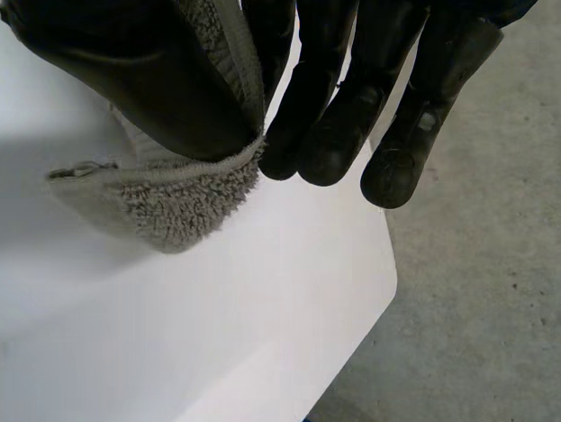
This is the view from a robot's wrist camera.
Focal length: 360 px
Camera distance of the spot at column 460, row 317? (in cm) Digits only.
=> 70.2
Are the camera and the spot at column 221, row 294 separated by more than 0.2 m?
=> yep
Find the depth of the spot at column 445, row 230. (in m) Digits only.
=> 0.678
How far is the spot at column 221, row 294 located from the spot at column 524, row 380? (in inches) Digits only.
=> 25.1
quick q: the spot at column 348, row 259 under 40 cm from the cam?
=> nope
